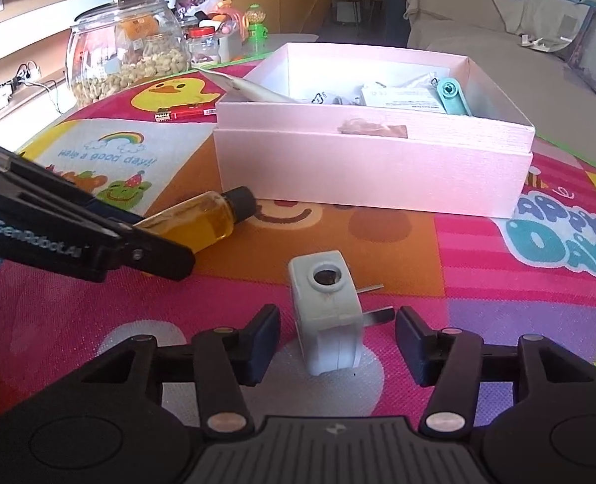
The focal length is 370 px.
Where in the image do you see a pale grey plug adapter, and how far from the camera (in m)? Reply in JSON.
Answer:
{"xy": [327, 313], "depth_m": 0.114}

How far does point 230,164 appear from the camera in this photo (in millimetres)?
235

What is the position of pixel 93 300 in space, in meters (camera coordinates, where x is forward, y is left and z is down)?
(0.185, 0.116, 0.034)

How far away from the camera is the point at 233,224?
213 mm

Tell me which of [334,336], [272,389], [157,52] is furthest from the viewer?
[157,52]

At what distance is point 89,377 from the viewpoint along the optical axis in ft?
0.231

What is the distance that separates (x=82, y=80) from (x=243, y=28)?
2.490 ft

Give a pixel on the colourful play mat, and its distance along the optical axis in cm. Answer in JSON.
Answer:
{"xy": [506, 288], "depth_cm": 17.9}

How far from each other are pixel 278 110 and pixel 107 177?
0.571 ft

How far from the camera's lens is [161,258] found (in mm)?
167

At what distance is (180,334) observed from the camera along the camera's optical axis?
0.557 feet

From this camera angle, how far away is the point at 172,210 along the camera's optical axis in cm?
19.3

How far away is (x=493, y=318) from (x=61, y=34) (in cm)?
287.2

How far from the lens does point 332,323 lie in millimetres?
113

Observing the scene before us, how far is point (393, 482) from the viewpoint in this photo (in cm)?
4.3

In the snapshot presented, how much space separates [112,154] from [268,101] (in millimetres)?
190

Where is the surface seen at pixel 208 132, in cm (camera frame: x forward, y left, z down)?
(34.2, 8.8, -10.5)

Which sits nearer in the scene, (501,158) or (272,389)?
(272,389)

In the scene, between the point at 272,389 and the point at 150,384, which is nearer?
the point at 150,384
